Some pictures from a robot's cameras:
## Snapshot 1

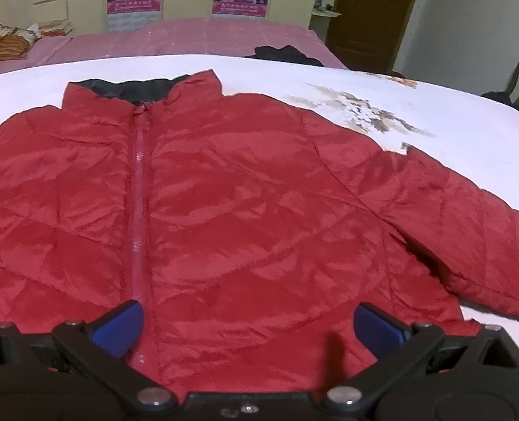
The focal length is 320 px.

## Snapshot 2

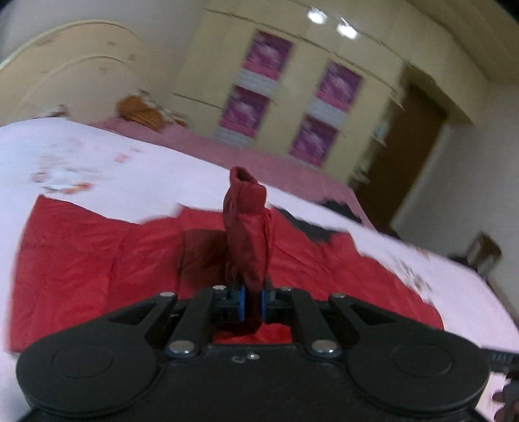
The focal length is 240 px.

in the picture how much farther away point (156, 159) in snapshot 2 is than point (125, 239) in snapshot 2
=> About 8 inches further away.
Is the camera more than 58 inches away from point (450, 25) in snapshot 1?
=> Yes
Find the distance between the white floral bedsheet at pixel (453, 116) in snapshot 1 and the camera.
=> About 19 inches from the camera.
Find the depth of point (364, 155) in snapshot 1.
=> Roughly 12 inches.
